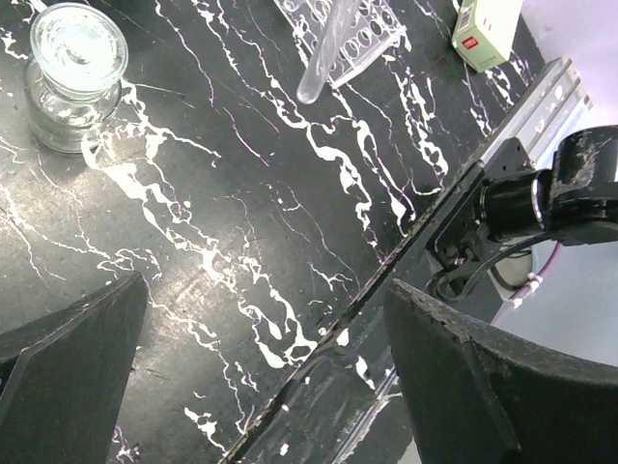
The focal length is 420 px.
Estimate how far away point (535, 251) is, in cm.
47.7
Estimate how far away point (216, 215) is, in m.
0.293
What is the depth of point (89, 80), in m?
0.179
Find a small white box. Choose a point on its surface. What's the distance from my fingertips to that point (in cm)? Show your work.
Where the fingertips would meet: pixel (261, 286), depth: about 14.9 cm
Small white box: pixel (478, 36), depth: about 42.1 cm
Forward = object depth - fingertip depth = 42.1 - 14.9 = 27.2 cm
Right of the fingertips: about 21.7 cm
Down from the fingertips: about -22.1 cm
Distance = sqrt(forward^2 + right^2 + down^2) = sqrt(27.2^2 + 21.7^2 + (-22.1)^2) = 41.2 cm
